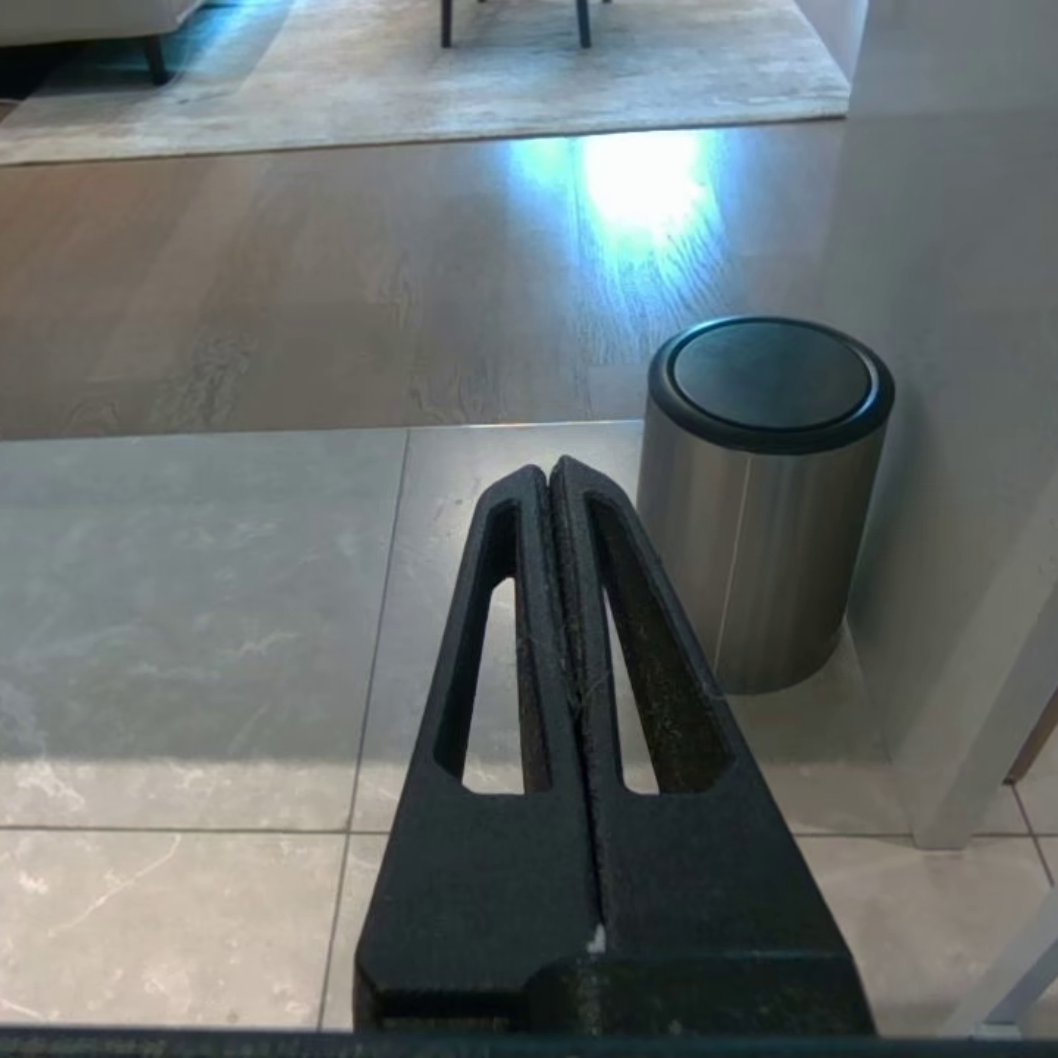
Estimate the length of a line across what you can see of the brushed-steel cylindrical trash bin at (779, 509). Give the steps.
Physical size ≈ 19.6 cm
Opposite edges: (639, 477), (861, 528)
Size in the image = sqrt((861 - 639)^2 + (528 - 477)^2) = 228 px
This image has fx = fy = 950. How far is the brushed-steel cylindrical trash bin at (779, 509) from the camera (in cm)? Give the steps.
Distance = focal length * physical size / size in the image = 950 * 19.6 / 228 = 81.7 cm
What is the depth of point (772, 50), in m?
2.151
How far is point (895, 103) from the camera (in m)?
0.815
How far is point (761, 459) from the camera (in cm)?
74.2
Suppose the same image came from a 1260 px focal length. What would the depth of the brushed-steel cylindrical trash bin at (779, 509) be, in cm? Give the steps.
Distance = focal length * physical size / size in the image = 1260 * 19.6 / 228 = 108.3 cm
